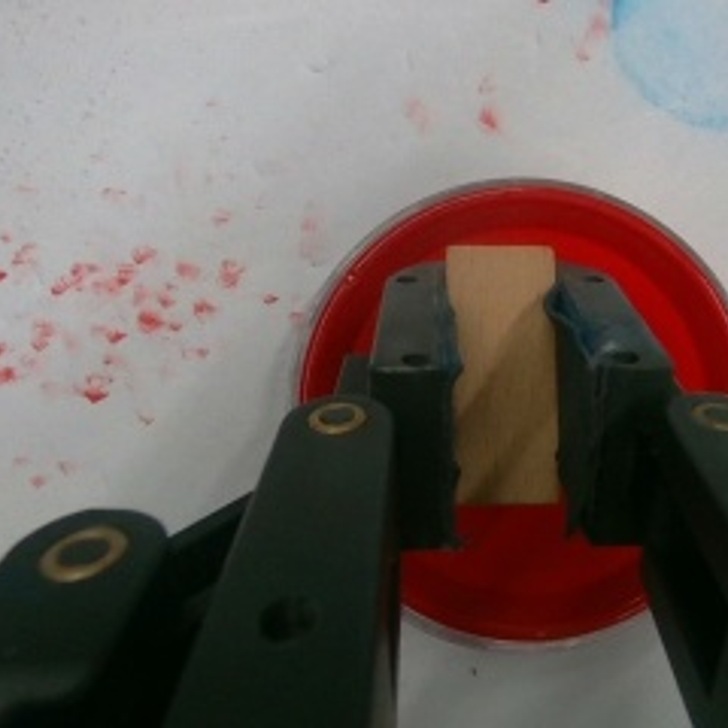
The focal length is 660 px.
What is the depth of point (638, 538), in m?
0.087
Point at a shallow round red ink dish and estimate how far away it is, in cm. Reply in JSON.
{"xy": [529, 586], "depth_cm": 10.7}
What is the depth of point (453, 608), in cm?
10.5
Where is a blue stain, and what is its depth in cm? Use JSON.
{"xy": [726, 62], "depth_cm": 13.3}
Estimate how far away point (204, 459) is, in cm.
12.2
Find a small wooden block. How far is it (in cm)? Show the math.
Location: (498, 274)
Endpoints: (499, 246), (505, 500)
Size in pixels = √((505 − 499)² + (500 − 246)²) = 254 px
Real size ≈ 3.9 cm
Depth = focal length × real size ÷ size in pixels = 660 × 3.9 ÷ 254 = 10.1 cm
